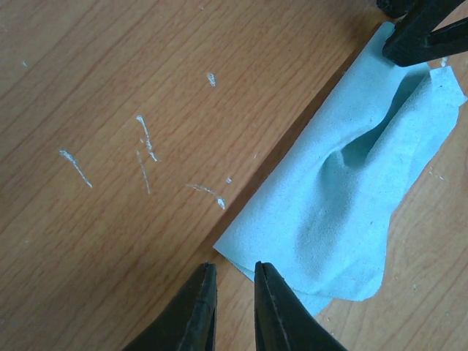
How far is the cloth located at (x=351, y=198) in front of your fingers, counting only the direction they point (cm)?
3 cm

